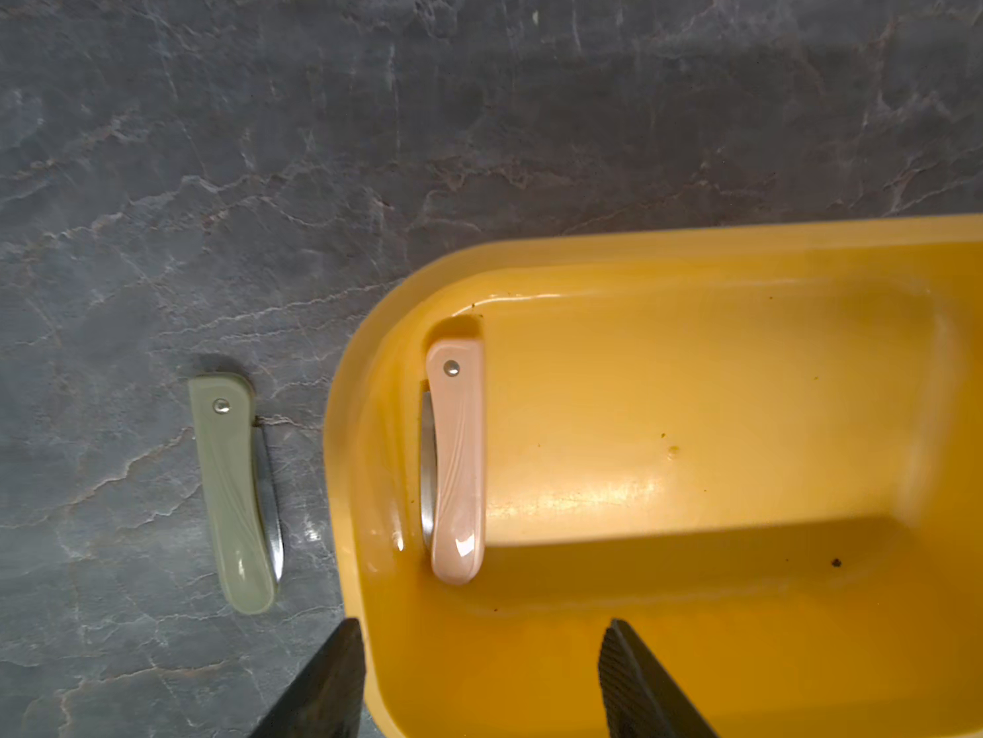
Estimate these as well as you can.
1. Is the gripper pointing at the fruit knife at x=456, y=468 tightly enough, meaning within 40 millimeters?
yes
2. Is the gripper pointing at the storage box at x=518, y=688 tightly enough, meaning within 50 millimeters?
no
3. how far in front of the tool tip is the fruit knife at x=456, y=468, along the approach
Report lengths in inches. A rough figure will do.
3 inches
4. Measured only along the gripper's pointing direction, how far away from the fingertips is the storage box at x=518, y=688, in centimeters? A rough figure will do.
3 centimeters
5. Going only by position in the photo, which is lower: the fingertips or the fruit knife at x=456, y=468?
the fingertips
